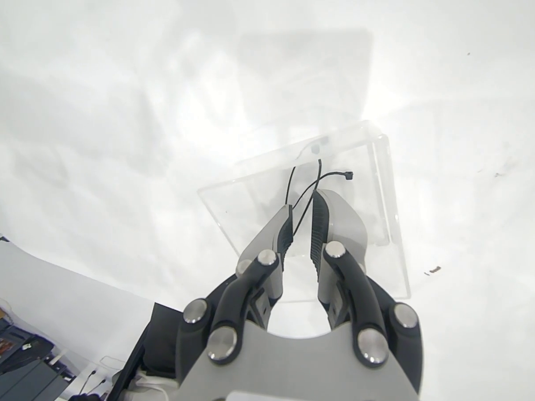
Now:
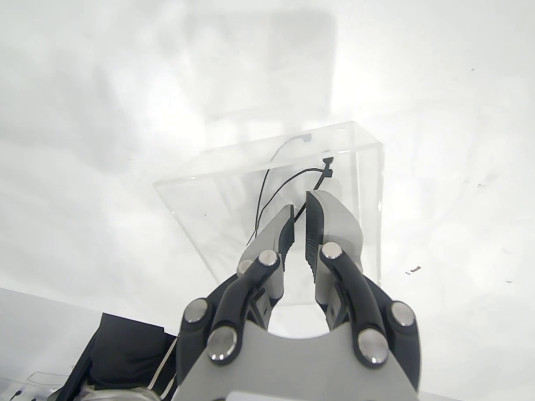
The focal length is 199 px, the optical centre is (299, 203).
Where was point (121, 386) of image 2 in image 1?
[166, 375]
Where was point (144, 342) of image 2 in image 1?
hidden
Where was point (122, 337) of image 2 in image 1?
[169, 329]
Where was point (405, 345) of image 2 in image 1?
on the gripper
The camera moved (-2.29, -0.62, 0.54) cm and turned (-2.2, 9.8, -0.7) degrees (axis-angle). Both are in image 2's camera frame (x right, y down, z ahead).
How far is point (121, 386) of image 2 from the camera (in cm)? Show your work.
In image 1: (166, 375)
Lens distortion: small
Without the rotation = (166, 375) rotated by (2.2, -9.8, 0.7) degrees = (113, 383)
Shift in x = 113 - 121 = -8 px, too small to triangulate
Depth ~ 60.5 cm
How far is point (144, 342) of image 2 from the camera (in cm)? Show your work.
In image 1: hidden, so can't triangulate
Depth ~ 65.0 cm
